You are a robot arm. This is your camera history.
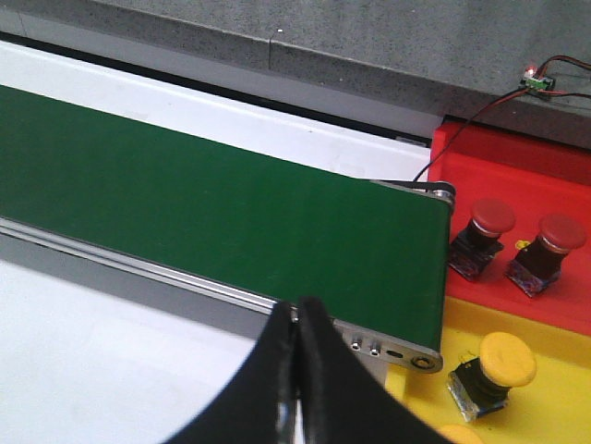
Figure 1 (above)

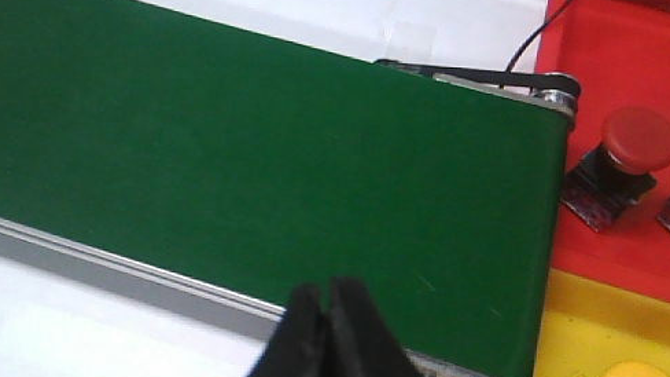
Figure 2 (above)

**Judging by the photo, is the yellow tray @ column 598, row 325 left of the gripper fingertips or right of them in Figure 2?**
right

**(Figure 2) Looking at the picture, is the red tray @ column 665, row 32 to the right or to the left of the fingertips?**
right

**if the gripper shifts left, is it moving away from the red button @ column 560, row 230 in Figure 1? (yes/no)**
yes

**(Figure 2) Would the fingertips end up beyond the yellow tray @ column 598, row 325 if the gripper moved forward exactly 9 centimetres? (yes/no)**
no

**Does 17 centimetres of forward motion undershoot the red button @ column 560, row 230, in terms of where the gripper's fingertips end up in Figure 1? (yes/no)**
yes

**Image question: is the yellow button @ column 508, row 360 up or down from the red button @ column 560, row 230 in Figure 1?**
down

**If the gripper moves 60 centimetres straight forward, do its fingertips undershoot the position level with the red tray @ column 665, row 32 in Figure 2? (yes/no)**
no

